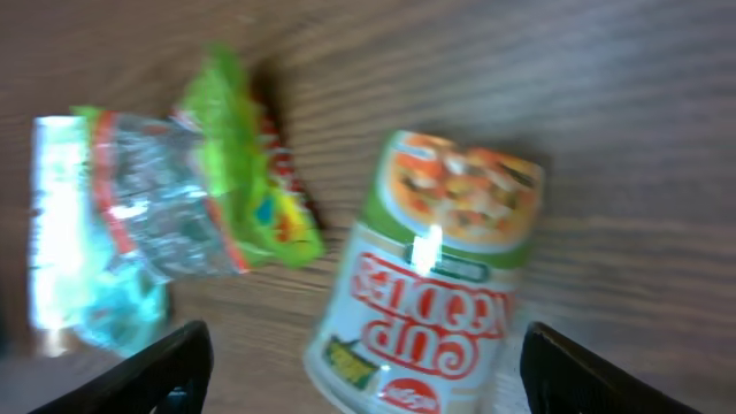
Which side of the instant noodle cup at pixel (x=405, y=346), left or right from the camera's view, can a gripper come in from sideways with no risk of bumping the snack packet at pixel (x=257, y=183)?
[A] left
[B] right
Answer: [B] right
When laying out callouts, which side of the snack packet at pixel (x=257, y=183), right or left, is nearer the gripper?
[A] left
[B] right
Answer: [B] right
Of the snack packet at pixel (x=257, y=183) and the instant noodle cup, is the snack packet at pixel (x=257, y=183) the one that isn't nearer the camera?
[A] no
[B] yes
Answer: [B] yes
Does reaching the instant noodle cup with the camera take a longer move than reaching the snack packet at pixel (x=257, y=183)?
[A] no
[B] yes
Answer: [A] no
